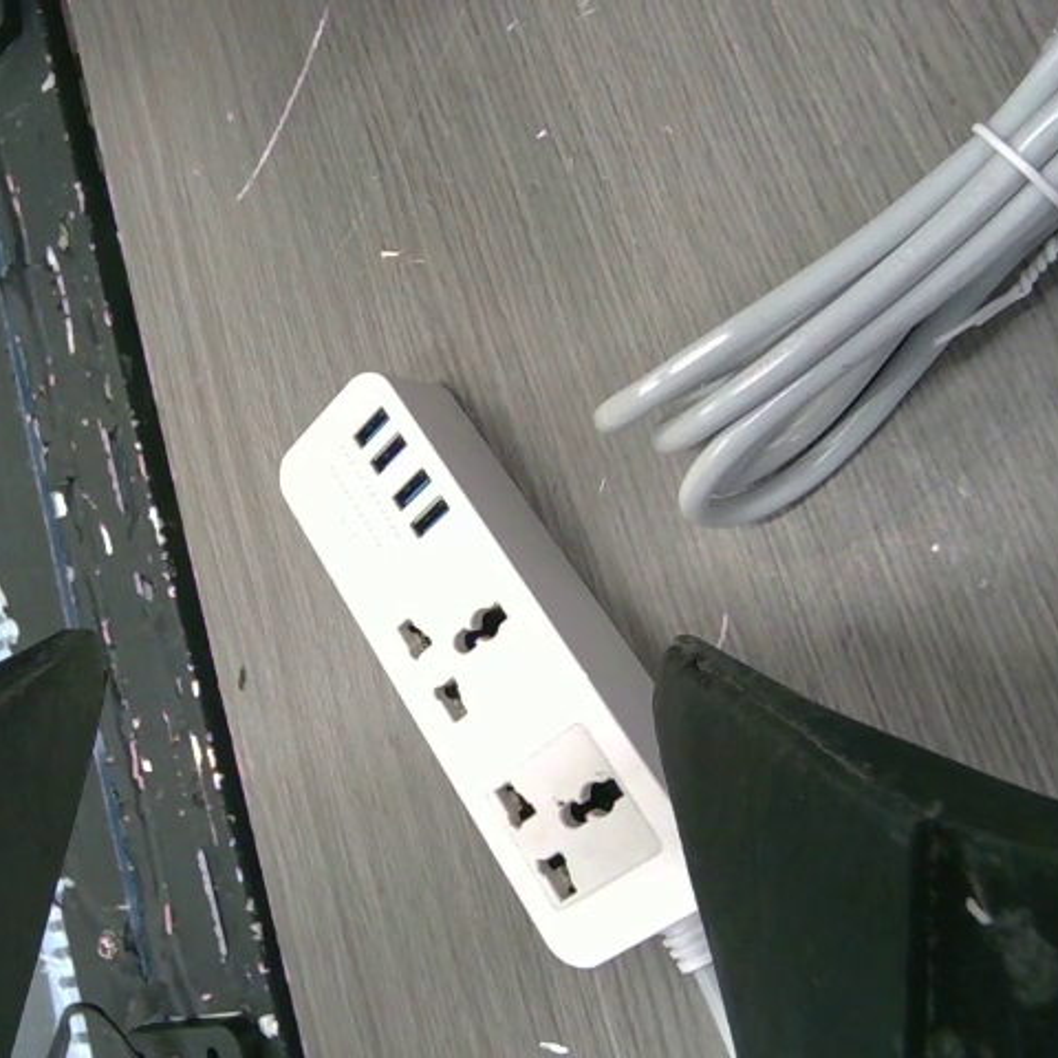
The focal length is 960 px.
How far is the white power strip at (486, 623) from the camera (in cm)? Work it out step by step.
True size ≈ 15.7 cm
Edges: (348, 387), (667, 931)
Size in pixels = √((667 - 348)² + (931 - 387)²) = 631 px
Distance from the camera = focal length × true size / size in pixels = 960 × 15.7 / 631 = 23.9 cm
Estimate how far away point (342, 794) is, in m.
0.304
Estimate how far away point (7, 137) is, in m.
0.415
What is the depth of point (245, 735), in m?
0.330
